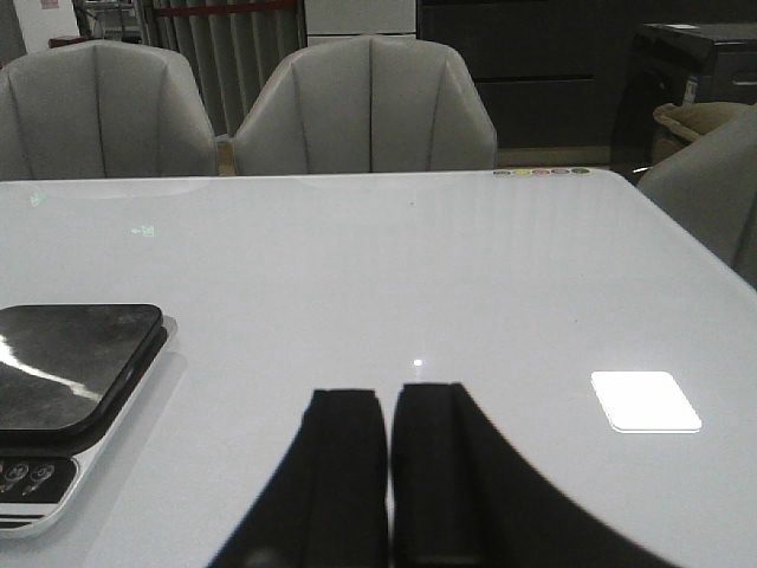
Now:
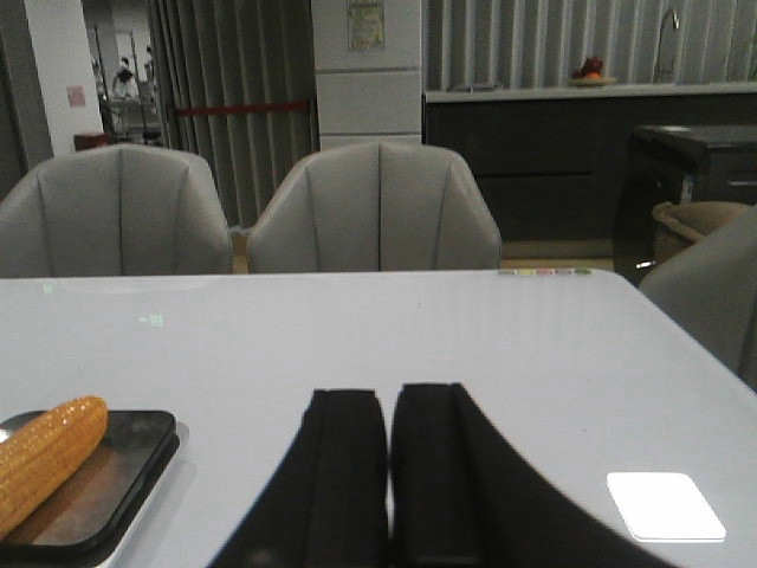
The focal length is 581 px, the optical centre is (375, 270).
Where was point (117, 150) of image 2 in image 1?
[91, 47]
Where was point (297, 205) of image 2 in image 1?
[284, 104]
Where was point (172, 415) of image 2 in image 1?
[158, 309]
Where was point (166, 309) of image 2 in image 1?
[150, 210]
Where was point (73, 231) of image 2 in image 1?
[51, 133]
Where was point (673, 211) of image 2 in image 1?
[675, 112]
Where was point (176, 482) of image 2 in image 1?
[167, 373]
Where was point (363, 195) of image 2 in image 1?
[354, 94]
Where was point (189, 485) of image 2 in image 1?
[180, 376]
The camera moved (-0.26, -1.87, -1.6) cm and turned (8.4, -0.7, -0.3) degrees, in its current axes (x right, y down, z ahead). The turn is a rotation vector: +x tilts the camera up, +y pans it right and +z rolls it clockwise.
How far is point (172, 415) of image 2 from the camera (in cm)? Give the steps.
In image 1: (158, 309)
Lens distortion: small
Corrected for the turn = (158, 309) rotated by (-8.4, 0.7, 0.3) degrees = (161, 395)
Shift in y = 395 - 415 = -20 px
Pixels from centre = 395 - 270 = 125 px
Depth = (focal length * move down - pixels from centre * move ahead) / shift = (581 * (-1.87) - 125 * (-1.6)) / (-20) = (-1086.47 - (-200)) / (-20) = -886.47 / (-20) = 44.3 cm
